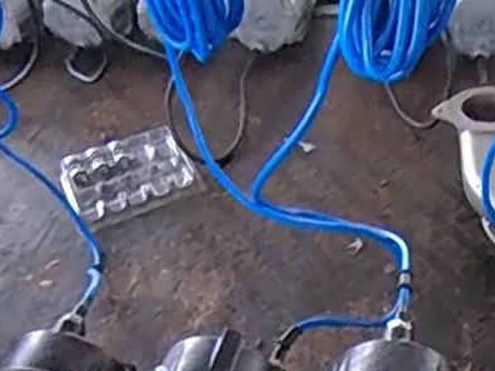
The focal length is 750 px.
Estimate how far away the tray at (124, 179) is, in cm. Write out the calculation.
Endpoints: (68, 200), (187, 156)
Real span ≈ 17.2 cm
Span in the image = √((187 - 68)² + (200 - 156)²) = 127 px
Depth = focal length × real span / span in the image = 750 × 17.2 / 127 = 101.6 cm
